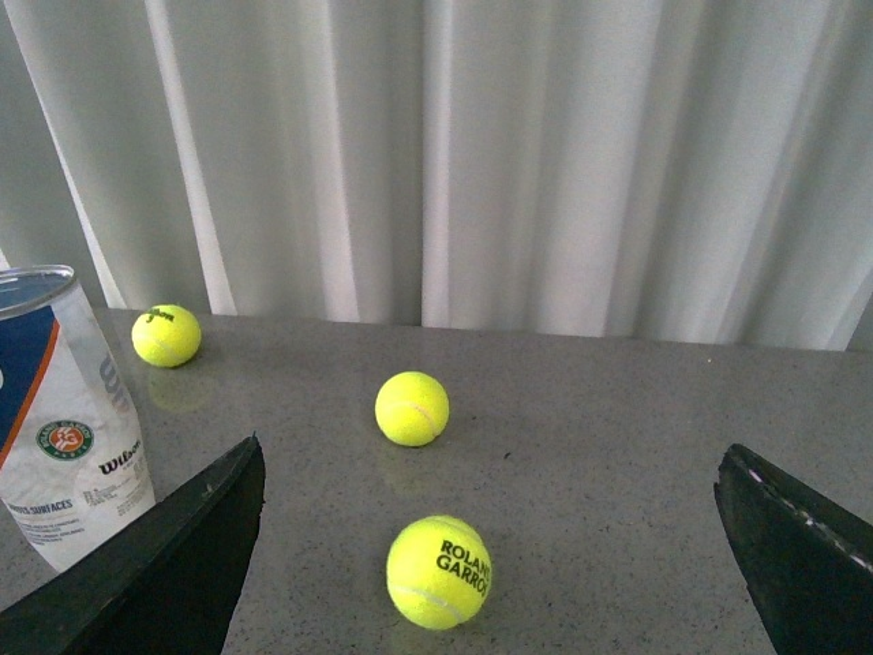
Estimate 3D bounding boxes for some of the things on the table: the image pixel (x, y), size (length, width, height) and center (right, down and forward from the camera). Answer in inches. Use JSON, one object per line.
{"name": "yellow tennis ball", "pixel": [439, 572], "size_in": [2.4, 2.2, 2.6], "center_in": [0.1, 6.5, 13.5]}

